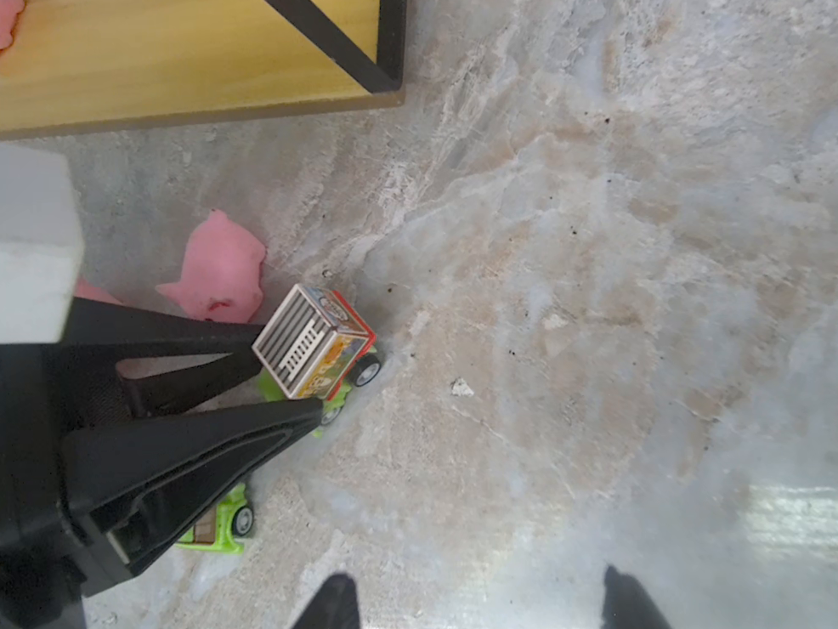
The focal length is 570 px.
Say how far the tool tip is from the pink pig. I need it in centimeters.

It's 18.0 cm.

